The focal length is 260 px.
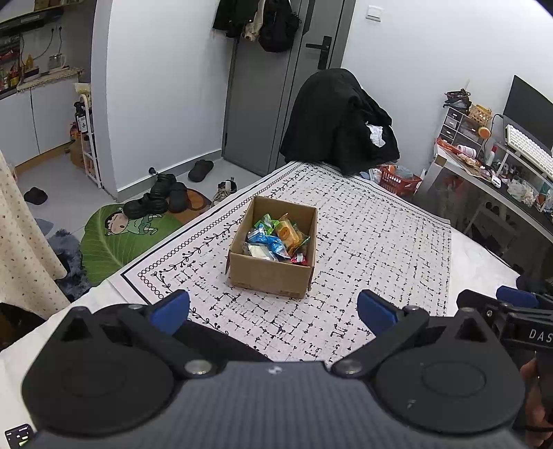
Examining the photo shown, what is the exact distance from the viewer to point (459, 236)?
752 mm

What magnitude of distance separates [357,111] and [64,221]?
61.90 inches

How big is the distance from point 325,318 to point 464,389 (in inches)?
17.34

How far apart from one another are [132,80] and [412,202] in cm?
148.0

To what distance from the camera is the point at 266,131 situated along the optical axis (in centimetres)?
161.9

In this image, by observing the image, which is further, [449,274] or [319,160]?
[319,160]

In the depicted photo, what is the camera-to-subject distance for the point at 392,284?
0.542 metres

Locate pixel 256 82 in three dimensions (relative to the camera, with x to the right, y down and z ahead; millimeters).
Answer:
(-116, -970, 1486)

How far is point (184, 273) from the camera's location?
0.502 metres

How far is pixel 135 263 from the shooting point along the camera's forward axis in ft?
1.580

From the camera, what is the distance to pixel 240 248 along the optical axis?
51.3cm

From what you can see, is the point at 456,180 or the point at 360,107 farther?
the point at 456,180

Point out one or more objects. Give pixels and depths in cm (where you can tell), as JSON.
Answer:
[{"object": "orange packet", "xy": [289, 232], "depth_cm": 55.4}, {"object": "pale clear-wrapped packet", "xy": [258, 251]}, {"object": "small red wrapper", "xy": [300, 258]}]

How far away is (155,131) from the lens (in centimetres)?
131.7

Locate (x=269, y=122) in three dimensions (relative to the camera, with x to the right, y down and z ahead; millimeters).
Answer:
(-32, -709, 1578)

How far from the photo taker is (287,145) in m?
1.104

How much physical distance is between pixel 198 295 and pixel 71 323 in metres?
0.422
